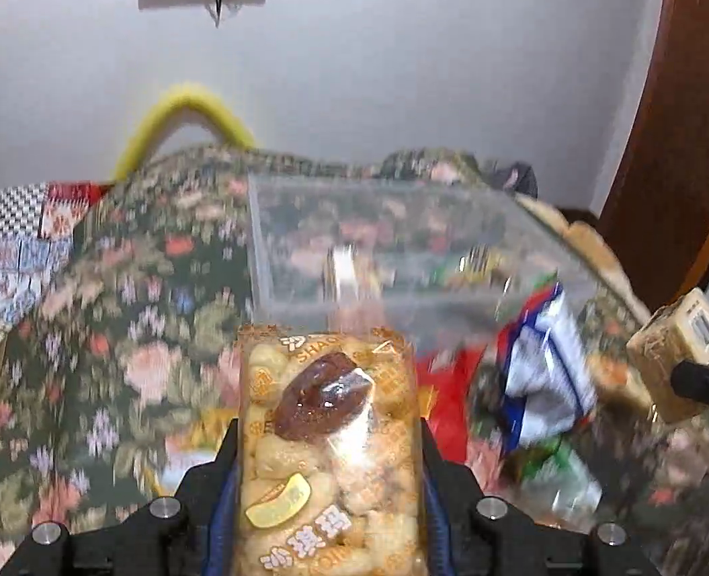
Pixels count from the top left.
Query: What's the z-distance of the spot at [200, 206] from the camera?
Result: around 0.442m
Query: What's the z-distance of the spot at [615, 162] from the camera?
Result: around 1.886m
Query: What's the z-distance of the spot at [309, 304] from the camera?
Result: around 0.222m
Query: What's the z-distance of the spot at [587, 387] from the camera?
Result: around 0.235m
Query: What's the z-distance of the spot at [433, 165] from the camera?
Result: around 0.679m
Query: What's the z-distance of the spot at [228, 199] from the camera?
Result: around 0.449m
